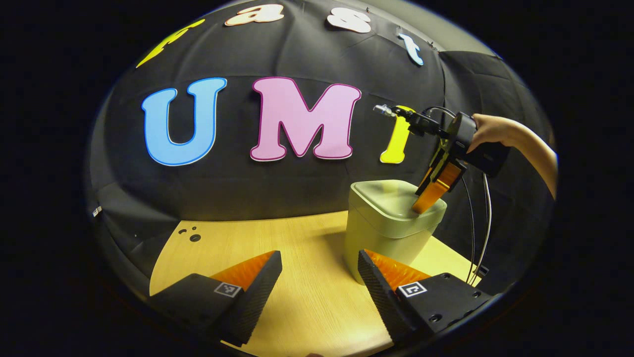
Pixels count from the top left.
the spot at pixel (396,79) distance from lens	45 centimeters
the spot at pixel (234,98) to the spot at pixel (311,85) dist	22 centimeters
the spot at pixel (234,98) depth estimate	34 centimeters
the spot at pixel (207,129) z distance from camera	34 centimeters
the spot at pixel (231,285) z distance from camera	6 centimeters
the spot at pixel (199,264) depth value	34 centimeters
